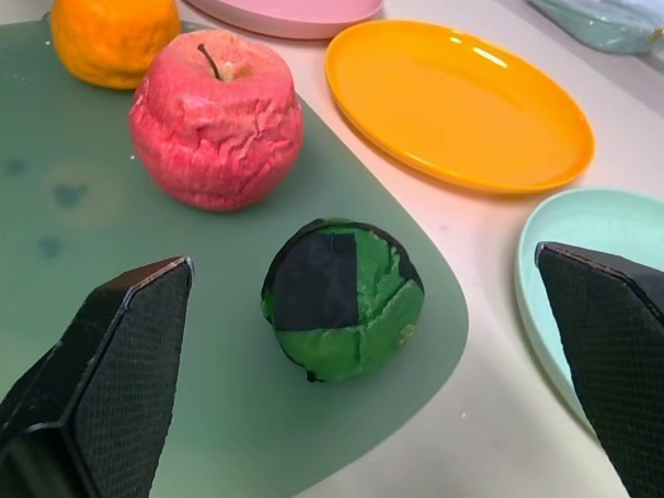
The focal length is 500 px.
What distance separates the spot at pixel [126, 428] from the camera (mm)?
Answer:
69mm
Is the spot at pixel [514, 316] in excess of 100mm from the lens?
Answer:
Yes
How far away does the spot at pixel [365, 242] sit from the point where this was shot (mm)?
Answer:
178mm
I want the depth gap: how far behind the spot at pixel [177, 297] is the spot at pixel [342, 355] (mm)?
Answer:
84mm
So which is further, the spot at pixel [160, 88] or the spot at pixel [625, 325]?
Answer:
The spot at pixel [160, 88]
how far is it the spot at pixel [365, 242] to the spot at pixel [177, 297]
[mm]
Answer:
96mm
